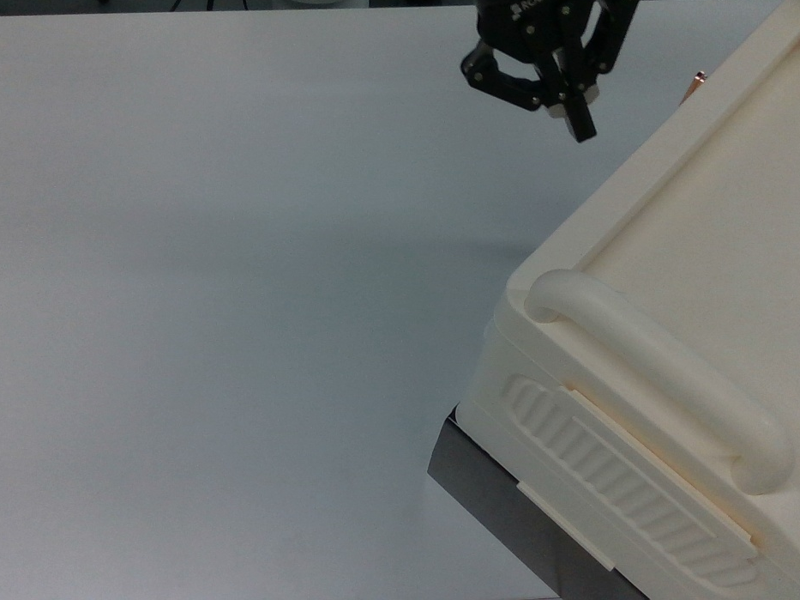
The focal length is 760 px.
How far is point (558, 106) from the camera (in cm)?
54.9
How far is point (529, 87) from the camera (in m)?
0.54
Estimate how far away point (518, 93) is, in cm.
53.4
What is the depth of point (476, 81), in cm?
52.5
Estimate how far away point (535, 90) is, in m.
0.54
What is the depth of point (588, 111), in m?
0.56
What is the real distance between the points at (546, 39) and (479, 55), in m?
0.04
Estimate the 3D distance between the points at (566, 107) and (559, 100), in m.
0.01
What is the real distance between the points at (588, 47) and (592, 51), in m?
0.005
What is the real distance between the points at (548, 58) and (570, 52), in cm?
1.5
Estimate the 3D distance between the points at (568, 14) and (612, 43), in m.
0.04
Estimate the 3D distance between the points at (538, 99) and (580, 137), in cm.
4.9
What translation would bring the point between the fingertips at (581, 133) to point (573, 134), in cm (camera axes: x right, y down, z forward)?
-0.8, 0.2, -0.8
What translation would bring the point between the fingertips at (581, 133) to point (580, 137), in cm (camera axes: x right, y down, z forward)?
-0.4, 0.5, -1.0
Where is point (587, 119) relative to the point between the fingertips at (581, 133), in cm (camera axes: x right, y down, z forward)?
0.0, -0.6, -1.8
